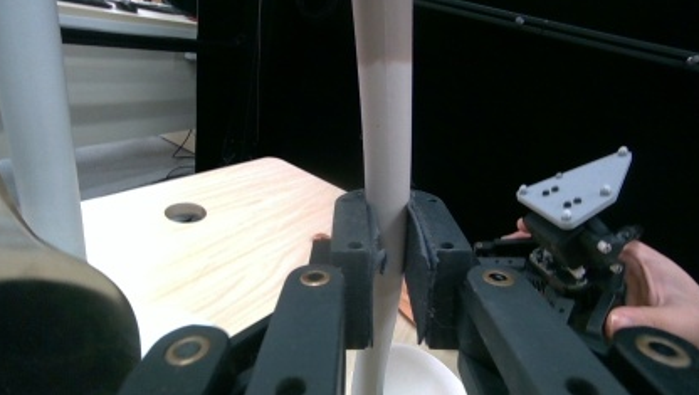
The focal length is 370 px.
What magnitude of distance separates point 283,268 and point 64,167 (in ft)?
0.96

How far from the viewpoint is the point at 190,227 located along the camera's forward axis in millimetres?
441

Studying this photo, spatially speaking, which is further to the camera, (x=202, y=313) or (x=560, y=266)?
(x=202, y=313)

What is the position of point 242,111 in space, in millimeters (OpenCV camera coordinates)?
(-414, -333, 1415)

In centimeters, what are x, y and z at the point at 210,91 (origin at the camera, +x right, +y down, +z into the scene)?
(-49.8, -38.1, 130.8)

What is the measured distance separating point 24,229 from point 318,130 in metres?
1.36

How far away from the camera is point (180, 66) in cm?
158.6

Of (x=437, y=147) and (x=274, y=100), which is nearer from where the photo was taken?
(x=437, y=147)

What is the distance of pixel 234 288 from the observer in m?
0.37

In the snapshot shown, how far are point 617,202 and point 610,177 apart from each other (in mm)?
948

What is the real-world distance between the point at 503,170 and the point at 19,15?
46.60 inches

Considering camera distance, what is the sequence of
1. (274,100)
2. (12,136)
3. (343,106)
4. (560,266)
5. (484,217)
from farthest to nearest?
1. (274,100)
2. (343,106)
3. (484,217)
4. (560,266)
5. (12,136)

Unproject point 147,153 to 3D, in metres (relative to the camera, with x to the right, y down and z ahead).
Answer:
(-1.039, -0.224, 1.868)

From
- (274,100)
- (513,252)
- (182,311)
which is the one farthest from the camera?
(274,100)

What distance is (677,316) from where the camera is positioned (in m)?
0.23

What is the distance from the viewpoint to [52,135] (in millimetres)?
132

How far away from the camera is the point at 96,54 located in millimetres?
1296

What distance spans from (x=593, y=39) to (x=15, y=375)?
1.19 metres

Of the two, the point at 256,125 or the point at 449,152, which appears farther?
the point at 256,125

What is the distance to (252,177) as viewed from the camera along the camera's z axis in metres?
0.60

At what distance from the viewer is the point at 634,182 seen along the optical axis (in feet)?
3.20

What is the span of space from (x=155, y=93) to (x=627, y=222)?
1.77 metres

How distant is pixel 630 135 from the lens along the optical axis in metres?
0.95
